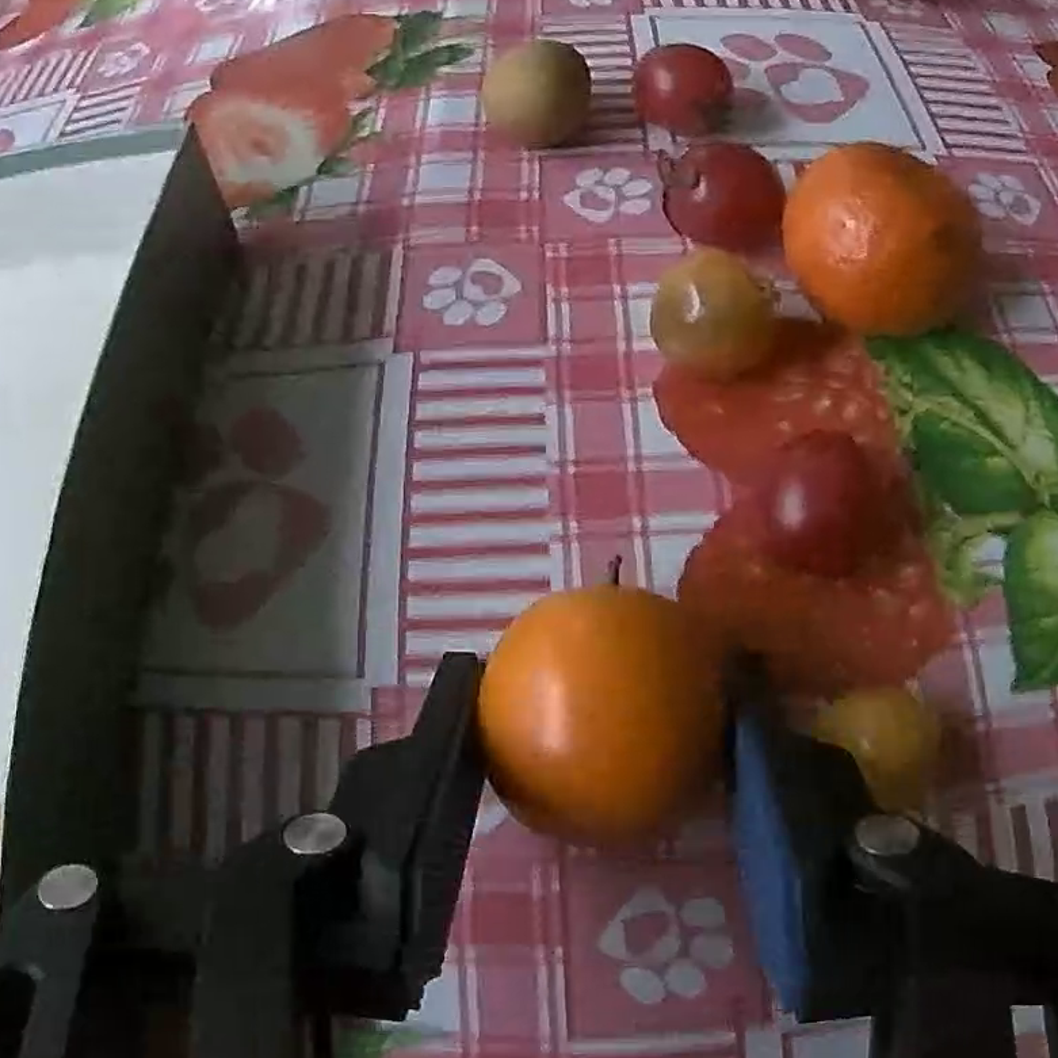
1. What width must the gripper clear to close on the smooth orange?
3.3 centimeters.
2. What's the depth to the small yellow fruit?
11.0 centimeters.
